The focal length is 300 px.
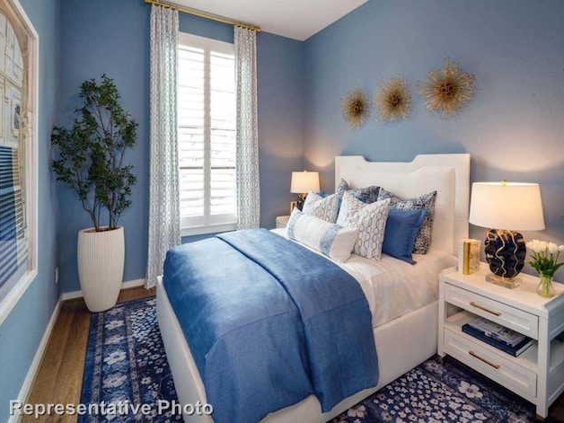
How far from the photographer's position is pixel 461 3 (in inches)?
92.2

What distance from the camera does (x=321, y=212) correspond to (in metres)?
2.74

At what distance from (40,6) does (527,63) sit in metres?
3.46

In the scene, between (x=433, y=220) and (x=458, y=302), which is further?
(x=433, y=220)

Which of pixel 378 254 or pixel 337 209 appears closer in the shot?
pixel 378 254

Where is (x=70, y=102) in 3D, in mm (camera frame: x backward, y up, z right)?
(-2972, 1073, -2086)

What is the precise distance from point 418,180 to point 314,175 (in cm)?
149

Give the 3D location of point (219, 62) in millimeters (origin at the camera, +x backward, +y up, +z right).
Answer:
(-3670, 1820, -761)

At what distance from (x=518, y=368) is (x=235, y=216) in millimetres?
3093

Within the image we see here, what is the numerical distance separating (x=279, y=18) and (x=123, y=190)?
271 centimetres

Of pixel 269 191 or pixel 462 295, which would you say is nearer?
pixel 462 295

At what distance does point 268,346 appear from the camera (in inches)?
53.6

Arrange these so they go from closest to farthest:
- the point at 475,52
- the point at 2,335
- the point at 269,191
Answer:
the point at 2,335 → the point at 475,52 → the point at 269,191

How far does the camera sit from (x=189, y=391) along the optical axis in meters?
1.49

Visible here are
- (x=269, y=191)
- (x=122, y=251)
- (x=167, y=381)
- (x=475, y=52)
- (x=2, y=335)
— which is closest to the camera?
(x=2, y=335)

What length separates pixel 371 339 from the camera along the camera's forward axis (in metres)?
1.70

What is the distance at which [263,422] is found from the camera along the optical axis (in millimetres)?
1367

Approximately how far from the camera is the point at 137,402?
1.76 meters

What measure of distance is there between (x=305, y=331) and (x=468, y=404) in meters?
1.12

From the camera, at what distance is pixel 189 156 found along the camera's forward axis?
11.7 ft

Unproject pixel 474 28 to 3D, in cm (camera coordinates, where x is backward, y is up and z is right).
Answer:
(-227, 139, 146)

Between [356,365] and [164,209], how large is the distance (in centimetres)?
261

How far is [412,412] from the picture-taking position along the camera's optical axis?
168cm
